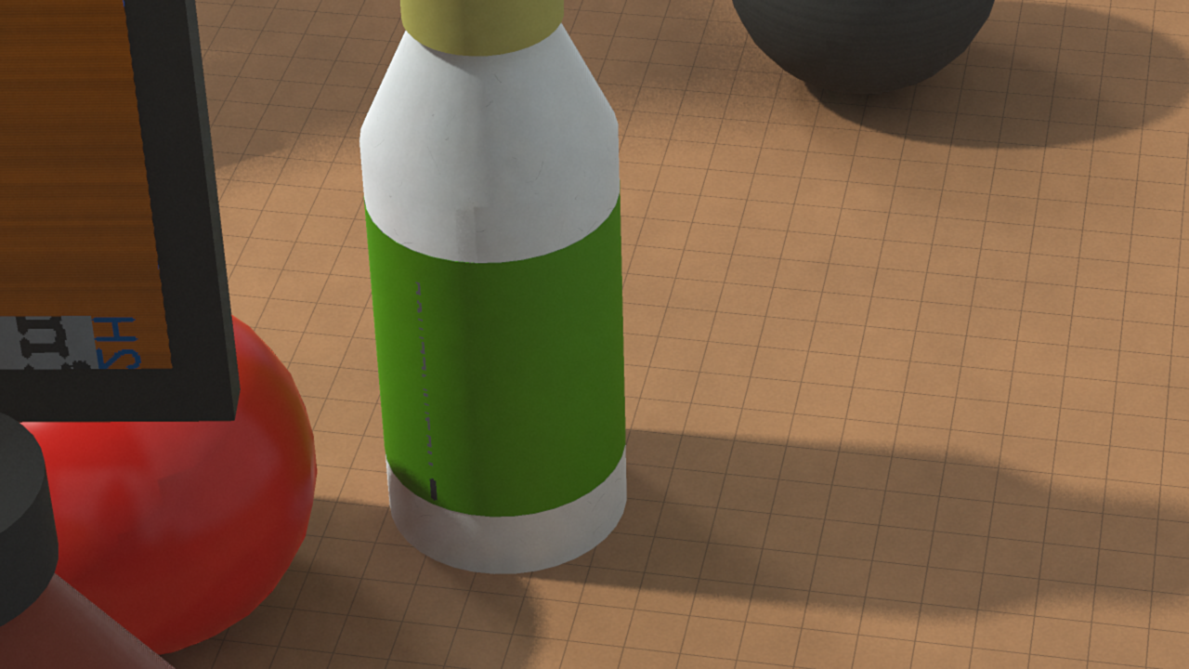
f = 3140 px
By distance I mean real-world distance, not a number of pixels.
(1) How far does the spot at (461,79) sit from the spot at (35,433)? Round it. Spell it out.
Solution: ten centimetres
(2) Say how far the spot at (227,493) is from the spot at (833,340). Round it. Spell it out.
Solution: seventeen centimetres
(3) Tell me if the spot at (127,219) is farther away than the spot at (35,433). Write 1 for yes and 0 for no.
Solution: 0
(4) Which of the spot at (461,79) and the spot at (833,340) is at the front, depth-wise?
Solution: the spot at (461,79)
